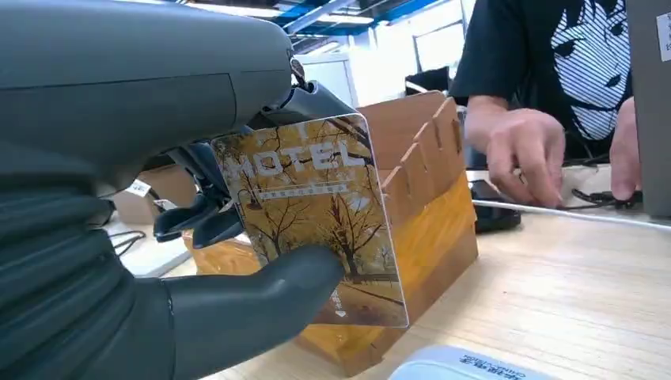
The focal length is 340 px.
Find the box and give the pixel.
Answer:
(428, 214)

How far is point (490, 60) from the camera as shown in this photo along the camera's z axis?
0.533 m

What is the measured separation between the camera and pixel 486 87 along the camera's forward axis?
0.529 m

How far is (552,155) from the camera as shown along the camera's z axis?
32.3 centimetres

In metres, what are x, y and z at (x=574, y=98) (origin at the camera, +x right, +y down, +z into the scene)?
(0.384, -0.162, 0.560)

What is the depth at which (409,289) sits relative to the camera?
0.708 feet

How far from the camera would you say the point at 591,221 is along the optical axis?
284 millimetres

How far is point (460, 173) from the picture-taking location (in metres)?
0.256

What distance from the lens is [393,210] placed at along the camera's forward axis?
0.205 meters

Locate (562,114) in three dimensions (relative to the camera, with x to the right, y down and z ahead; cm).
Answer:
(37.2, -13.9, 57.5)

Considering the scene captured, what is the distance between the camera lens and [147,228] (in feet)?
2.260

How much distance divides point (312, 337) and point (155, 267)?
0.289 meters

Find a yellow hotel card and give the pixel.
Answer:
(316, 214)
